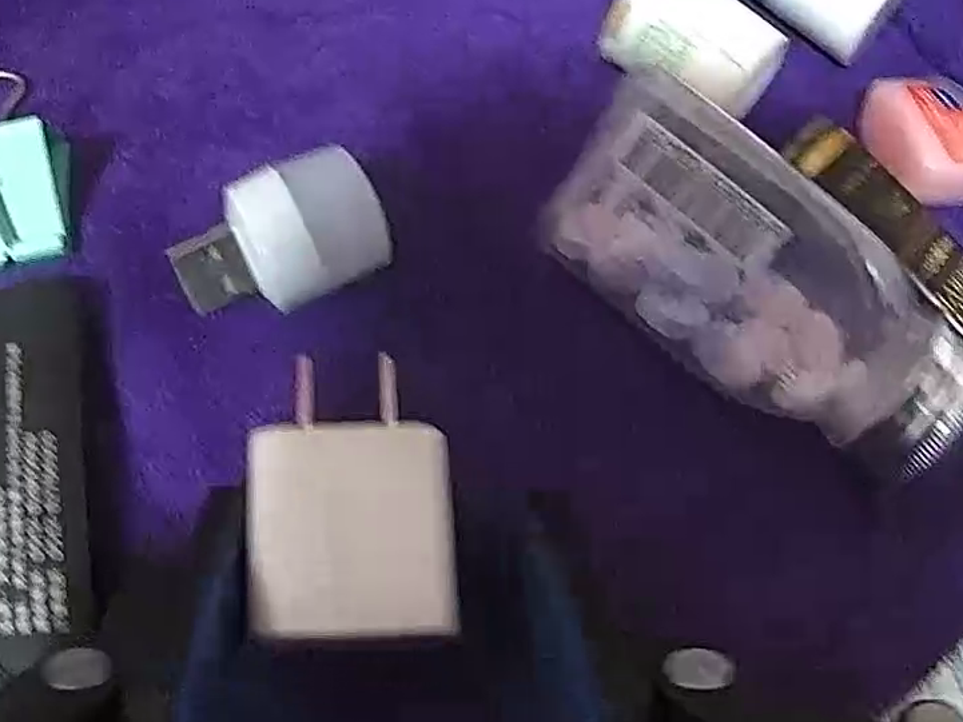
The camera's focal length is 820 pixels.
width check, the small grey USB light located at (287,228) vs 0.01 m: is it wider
Yep
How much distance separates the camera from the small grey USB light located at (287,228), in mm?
About 128 mm from the camera.
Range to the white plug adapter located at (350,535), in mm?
Its depth is about 103 mm.
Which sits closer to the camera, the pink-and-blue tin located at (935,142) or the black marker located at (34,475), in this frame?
The black marker is closer.
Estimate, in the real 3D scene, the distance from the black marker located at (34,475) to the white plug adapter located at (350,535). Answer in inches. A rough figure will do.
My estimate is 2 in.
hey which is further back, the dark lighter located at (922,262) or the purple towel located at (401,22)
The purple towel, it's more distant.
